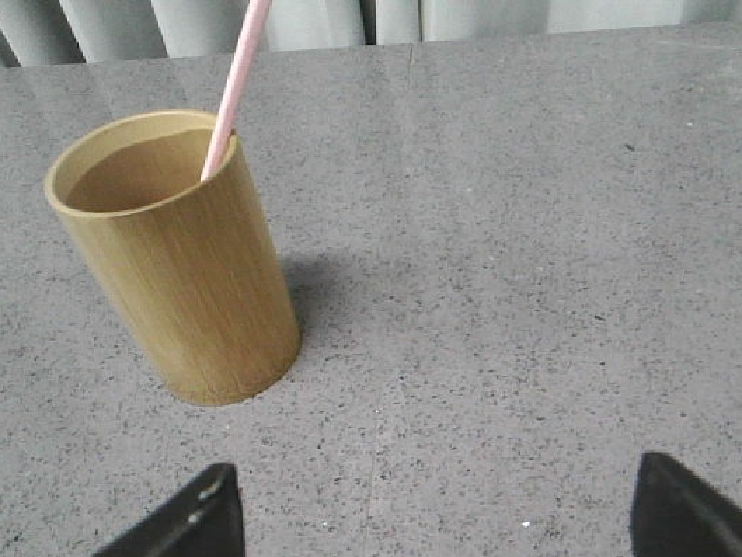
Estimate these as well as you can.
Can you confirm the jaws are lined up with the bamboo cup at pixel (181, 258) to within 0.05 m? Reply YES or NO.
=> NO
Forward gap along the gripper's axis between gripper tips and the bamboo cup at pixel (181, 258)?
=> 18 cm along the approach axis.
